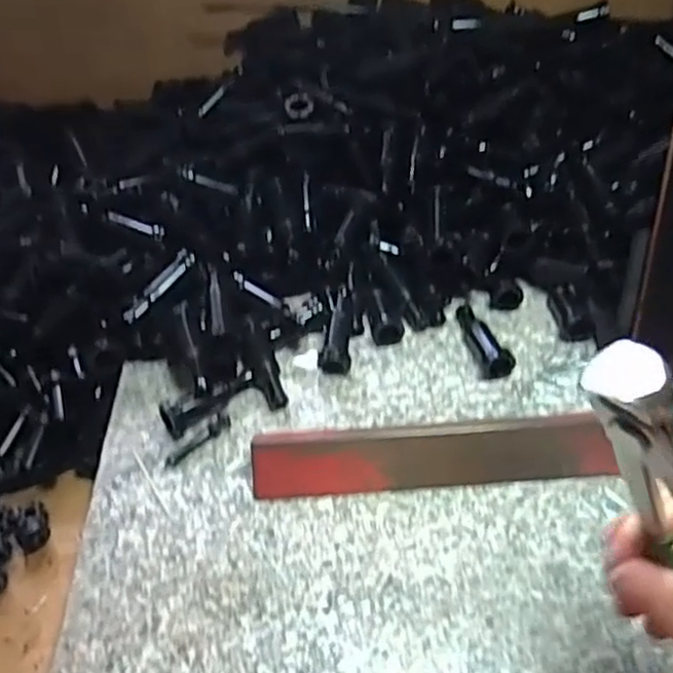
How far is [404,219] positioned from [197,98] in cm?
25.5

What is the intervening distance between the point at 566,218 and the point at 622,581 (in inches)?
14.05

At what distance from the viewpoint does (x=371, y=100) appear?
23.49 inches

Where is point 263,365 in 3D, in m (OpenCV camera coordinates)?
(-0.050, 0.020, 0.495)

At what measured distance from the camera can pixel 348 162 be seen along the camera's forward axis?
23.15 inches

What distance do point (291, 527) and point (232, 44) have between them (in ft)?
1.612

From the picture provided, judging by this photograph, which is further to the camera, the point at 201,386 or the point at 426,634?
the point at 201,386

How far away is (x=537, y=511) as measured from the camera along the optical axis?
1.418 ft

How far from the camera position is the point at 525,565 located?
1.345 feet

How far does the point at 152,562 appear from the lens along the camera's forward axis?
0.415 meters

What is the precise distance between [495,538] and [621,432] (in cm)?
22.5

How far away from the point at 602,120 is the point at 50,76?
551 millimetres

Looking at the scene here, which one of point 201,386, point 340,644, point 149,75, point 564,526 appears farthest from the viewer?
point 149,75

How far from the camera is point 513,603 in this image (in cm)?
39.4

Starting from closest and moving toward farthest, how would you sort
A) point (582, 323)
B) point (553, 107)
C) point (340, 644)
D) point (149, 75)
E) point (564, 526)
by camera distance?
point (340, 644), point (564, 526), point (582, 323), point (553, 107), point (149, 75)

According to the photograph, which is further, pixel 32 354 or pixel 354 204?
pixel 354 204

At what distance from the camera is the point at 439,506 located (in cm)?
43.8

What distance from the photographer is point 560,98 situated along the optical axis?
0.602m

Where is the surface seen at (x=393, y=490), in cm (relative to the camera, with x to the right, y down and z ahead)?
(3.6, 9.6, 44.4)

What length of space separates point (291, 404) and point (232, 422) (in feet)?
0.139

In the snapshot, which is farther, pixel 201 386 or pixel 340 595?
pixel 201 386

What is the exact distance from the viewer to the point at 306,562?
41.3cm

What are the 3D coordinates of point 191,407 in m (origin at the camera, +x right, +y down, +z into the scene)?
(-0.095, 0.047, 0.470)
